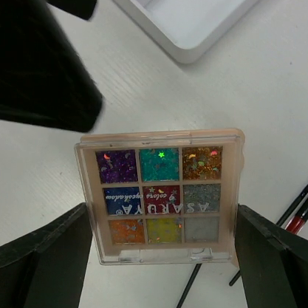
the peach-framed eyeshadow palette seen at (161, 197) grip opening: 68 millimeters
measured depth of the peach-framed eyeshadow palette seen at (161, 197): 132 millimeters
